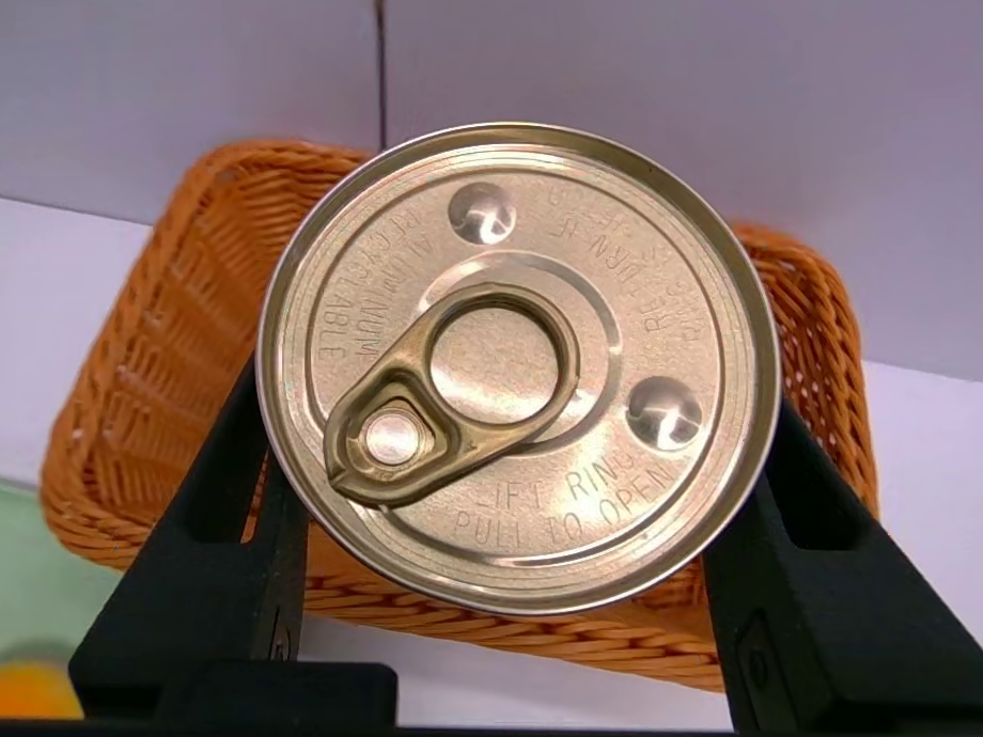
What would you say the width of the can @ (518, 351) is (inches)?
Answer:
2.9 in.
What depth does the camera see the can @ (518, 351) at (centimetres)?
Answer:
9.5 cm.
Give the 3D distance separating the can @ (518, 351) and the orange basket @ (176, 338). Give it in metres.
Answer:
0.233 m.
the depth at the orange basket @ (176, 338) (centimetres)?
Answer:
29.5 cm.
